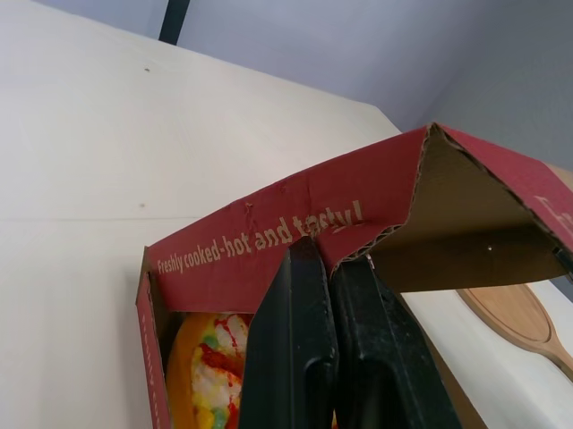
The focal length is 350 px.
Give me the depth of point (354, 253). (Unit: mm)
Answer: About 76 mm
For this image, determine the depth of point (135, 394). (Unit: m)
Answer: About 0.199 m
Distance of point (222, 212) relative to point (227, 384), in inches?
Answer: About 4.2 in
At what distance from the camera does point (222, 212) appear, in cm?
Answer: About 13.0 cm
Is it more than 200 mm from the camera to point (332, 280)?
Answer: Nope
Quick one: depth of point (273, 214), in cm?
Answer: About 11.0 cm
